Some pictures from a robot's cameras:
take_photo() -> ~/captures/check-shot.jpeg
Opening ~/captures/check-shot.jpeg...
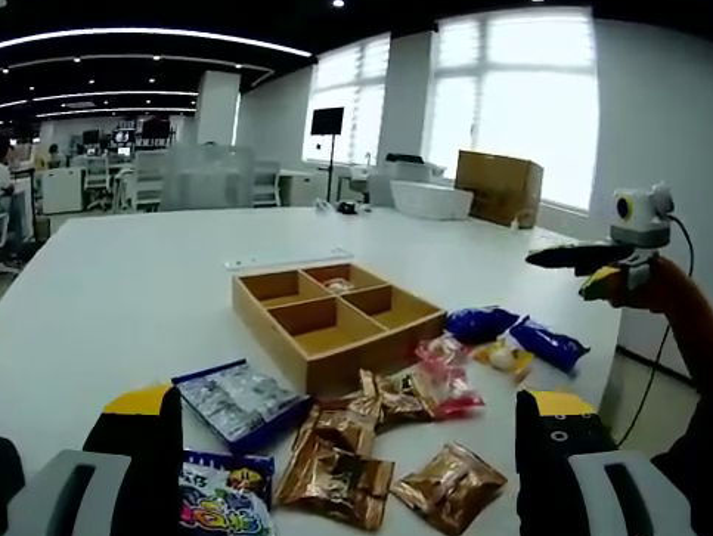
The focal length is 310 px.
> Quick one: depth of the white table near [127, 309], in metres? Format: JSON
{"answer_m": 0.35}
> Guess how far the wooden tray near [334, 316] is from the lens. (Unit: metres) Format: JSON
{"answer_m": 0.40}
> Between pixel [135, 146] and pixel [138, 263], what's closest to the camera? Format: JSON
{"answer": "pixel [138, 263]"}
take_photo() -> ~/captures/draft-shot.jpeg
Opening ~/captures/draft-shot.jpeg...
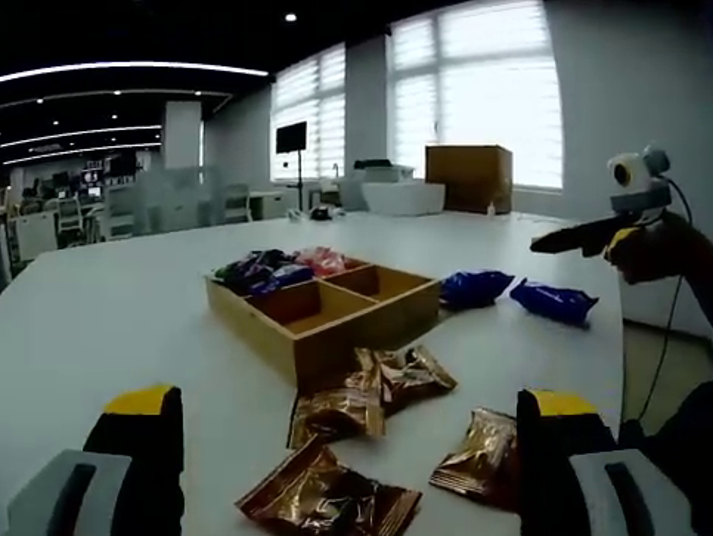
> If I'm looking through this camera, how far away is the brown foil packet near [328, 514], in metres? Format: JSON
{"answer_m": 0.12}
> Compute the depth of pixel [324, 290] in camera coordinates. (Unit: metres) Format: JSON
{"answer_m": 0.35}
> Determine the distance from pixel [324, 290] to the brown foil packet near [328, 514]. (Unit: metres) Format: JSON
{"answer_m": 0.26}
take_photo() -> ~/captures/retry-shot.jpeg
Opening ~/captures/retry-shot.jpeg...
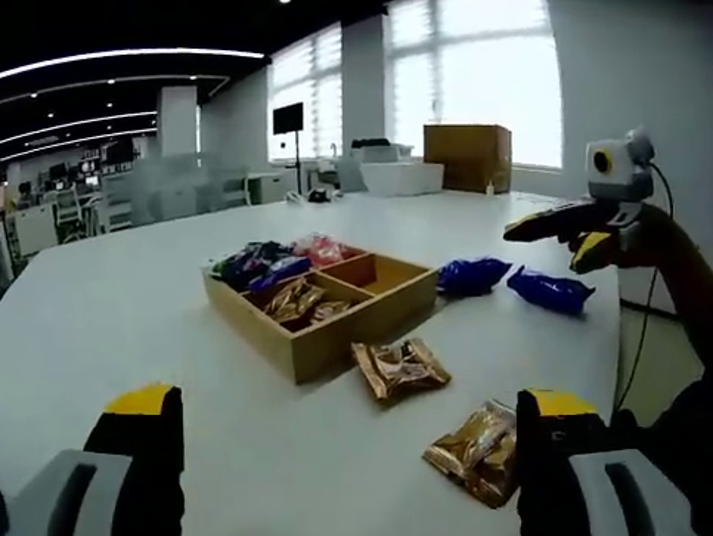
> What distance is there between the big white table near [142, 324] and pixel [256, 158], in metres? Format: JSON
{"answer_m": 5.10}
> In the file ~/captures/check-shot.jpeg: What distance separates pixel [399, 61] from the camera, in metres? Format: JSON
{"answer_m": 2.96}
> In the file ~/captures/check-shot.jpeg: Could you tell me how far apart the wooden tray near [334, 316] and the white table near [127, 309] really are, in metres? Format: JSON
{"answer_m": 0.29}
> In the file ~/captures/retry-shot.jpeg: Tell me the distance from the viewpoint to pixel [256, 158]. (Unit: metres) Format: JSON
{"answer_m": 4.81}
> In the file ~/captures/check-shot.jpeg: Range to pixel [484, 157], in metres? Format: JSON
{"answer_m": 1.65}
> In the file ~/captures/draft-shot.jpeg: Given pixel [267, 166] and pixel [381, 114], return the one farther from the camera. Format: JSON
{"answer": "pixel [267, 166]"}
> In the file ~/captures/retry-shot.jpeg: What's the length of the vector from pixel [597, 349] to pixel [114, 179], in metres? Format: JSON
{"answer_m": 3.44}
